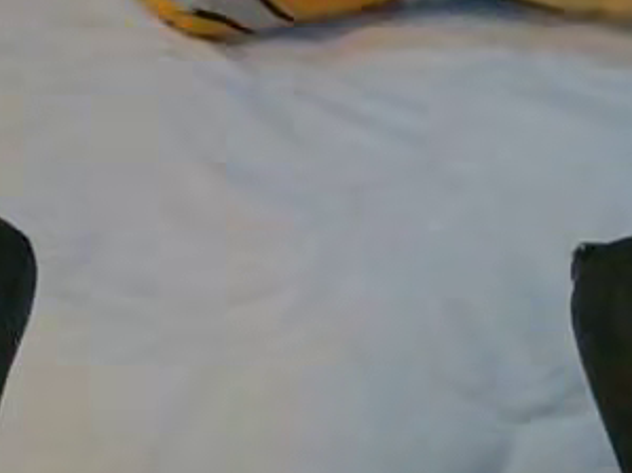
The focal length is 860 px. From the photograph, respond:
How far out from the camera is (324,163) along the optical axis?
46.0 cm

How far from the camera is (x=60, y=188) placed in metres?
0.469

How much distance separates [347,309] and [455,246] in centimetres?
6.2

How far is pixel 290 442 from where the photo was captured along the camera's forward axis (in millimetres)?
349

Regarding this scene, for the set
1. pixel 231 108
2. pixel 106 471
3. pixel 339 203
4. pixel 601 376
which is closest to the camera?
pixel 601 376

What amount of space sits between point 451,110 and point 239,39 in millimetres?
161

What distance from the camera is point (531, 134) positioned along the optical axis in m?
0.457

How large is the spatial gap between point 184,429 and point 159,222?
12.5cm

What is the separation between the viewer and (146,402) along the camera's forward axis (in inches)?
14.23

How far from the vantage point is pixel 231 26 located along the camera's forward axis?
22.07 inches

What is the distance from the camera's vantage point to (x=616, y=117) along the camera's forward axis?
45.8 centimetres

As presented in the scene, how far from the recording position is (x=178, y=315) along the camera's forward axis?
0.393 m

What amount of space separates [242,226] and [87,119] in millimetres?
148

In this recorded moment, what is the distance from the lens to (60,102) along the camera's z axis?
53.4 cm

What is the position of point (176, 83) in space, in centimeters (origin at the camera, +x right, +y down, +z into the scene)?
(-8.8, -9.5, 53.3)

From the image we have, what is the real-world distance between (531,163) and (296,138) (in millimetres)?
124

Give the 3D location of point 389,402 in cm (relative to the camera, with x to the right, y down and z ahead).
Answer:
(2.9, 6.8, 36.1)

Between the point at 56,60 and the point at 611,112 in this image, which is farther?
the point at 56,60

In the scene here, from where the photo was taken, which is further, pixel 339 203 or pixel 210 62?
pixel 210 62

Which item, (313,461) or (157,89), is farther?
(157,89)

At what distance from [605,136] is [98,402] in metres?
0.280

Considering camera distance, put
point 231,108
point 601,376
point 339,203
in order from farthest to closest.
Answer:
point 231,108 > point 339,203 > point 601,376

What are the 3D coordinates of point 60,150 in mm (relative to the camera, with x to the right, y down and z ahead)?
(-150, -49, 495)
